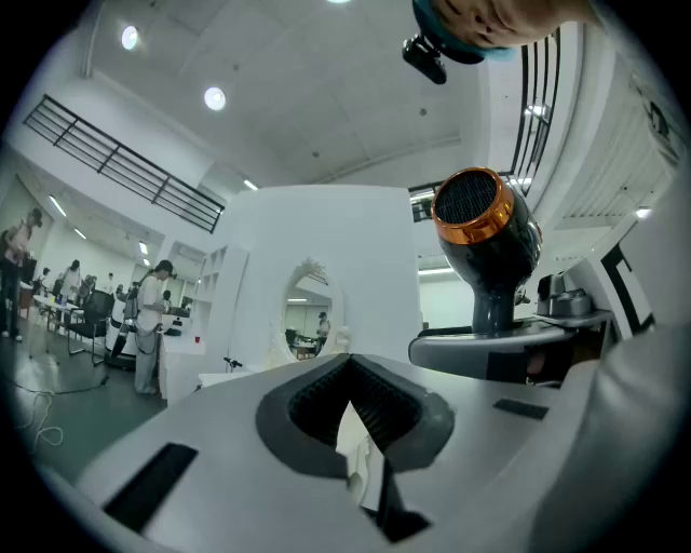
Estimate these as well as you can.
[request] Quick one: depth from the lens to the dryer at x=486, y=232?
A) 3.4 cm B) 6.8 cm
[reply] B) 6.8 cm
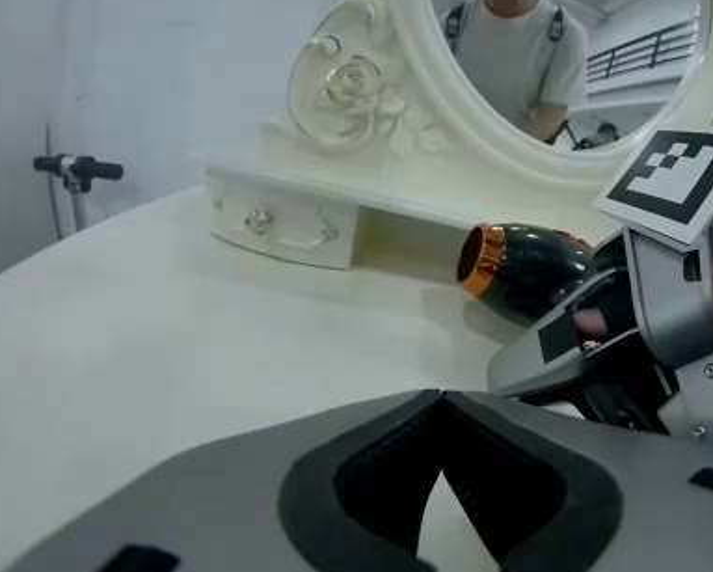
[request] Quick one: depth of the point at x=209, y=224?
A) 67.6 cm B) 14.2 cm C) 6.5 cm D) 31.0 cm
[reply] D) 31.0 cm
